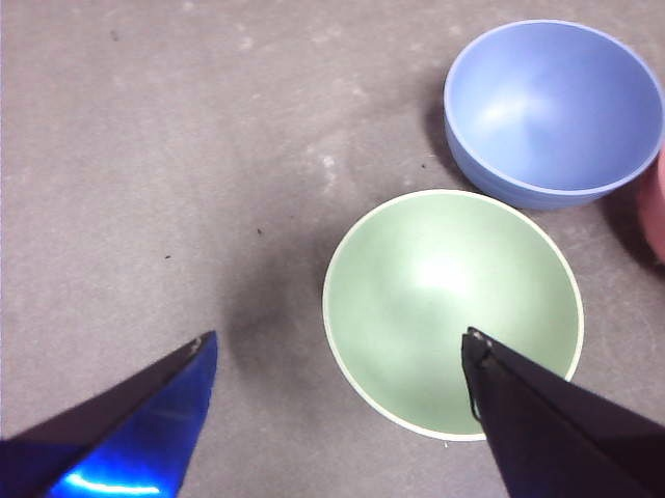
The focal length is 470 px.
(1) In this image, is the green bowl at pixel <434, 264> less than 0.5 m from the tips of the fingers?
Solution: yes
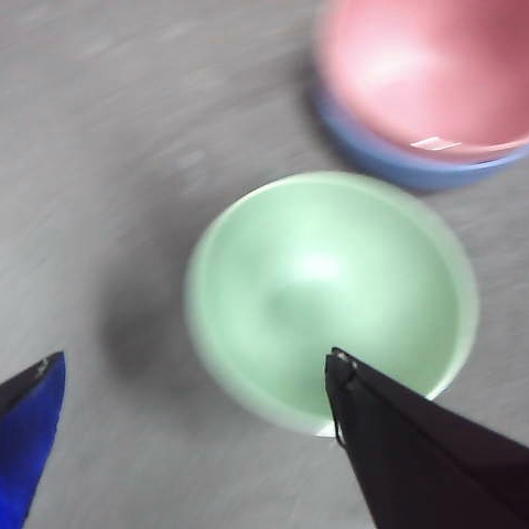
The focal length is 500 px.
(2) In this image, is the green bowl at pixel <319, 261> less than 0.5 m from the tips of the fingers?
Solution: yes
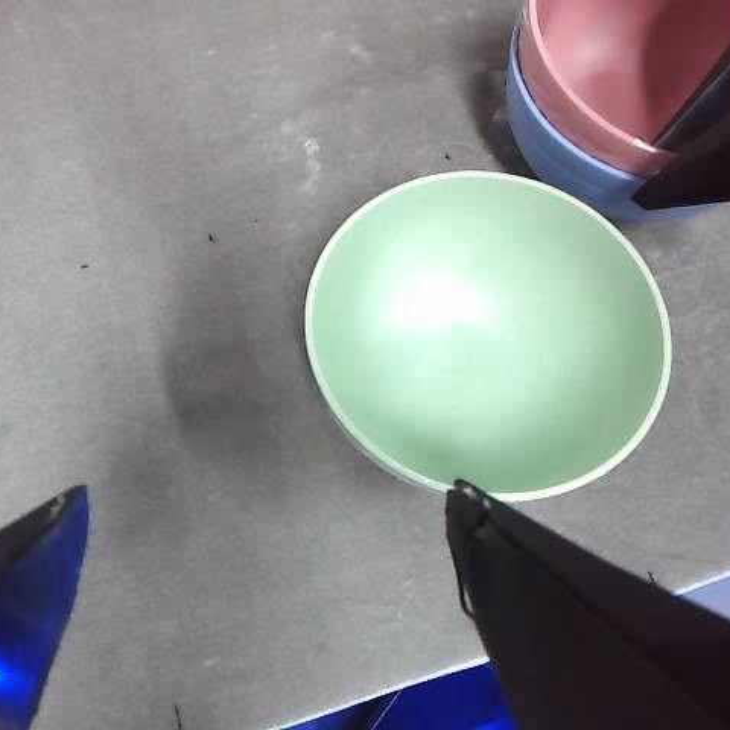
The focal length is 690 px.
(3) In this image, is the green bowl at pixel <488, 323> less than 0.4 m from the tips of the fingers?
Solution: yes
